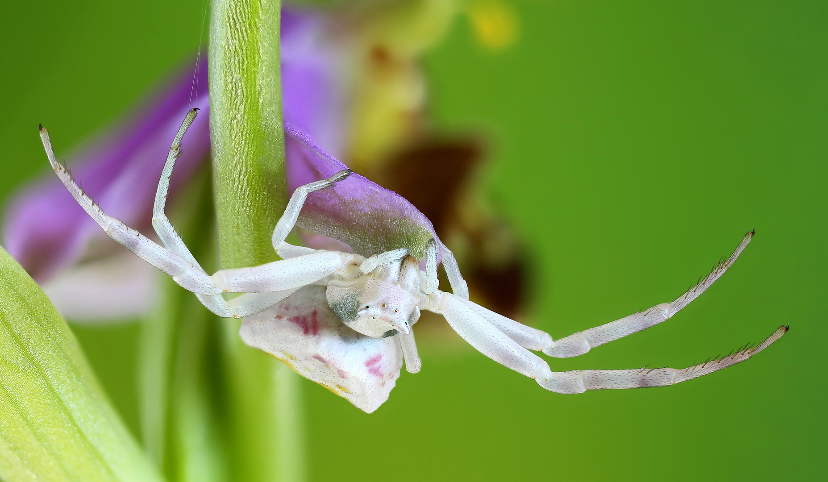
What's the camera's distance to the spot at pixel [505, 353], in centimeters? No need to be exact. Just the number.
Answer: 4
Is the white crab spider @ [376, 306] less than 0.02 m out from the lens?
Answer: No
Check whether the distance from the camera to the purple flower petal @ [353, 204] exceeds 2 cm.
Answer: Yes
